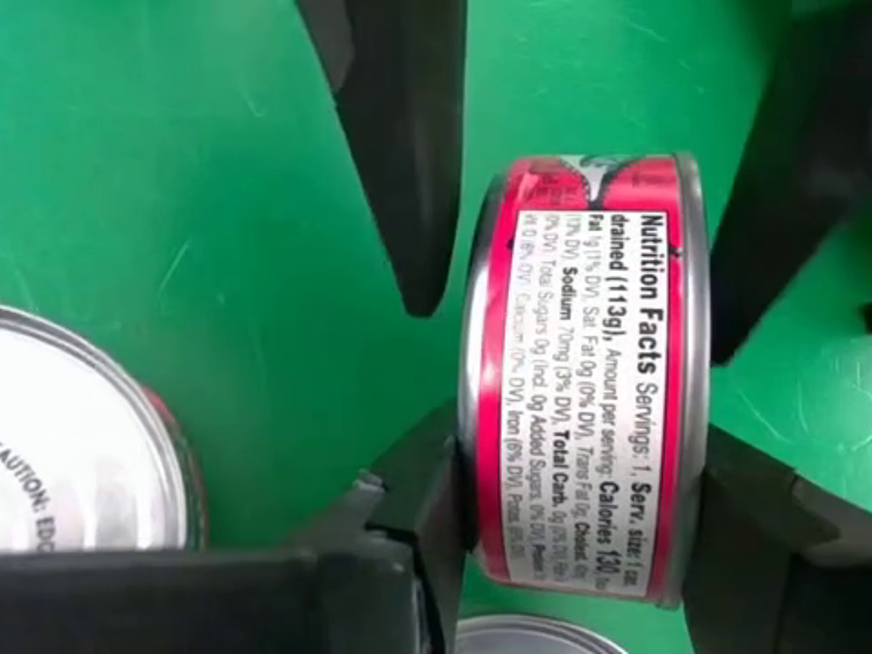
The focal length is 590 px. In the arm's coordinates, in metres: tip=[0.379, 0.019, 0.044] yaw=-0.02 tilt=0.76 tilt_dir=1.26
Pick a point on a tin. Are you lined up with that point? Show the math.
Tin: at (584, 336)
Spot straight below the gripper: (559, 425)
Gap right in the picture ~ -0.006 m (measured in the arm's xy plane; from this camera angle, the point appears right of the landing spot)
Gap up in the picture ~ 0.008 m
Picture right, in the arm's axes = (cos(yaw), sin(yaw)) = (cos(-0.02), sin(-0.02)) = (1.000, -0.020)
Picture up, in the arm's axes = (-sin(yaw), cos(yaw)) = (0.020, 1.000)
Move = gap right * picture right + gap up * picture up = -0.006 * (1.000, -0.020) + 0.008 * (0.020, 1.000) = (-0.006, 0.008) m
New position = tip + move = (0.379, 0.019) + (-0.006, 0.008) = (0.373, 0.027) m
Length of the move = sqrt((-0.006)**2 + 0.008**2) = 0.010 m
Lined up (within 0.02 m)? 0.010 < 0.02, so yes
